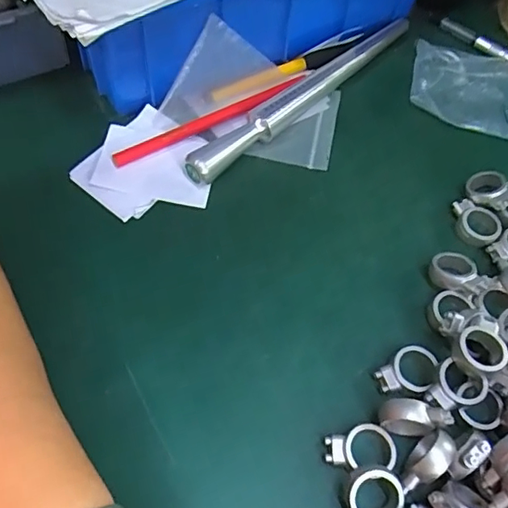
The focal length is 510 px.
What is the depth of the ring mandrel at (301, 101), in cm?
36.6
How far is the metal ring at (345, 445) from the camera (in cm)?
25.0
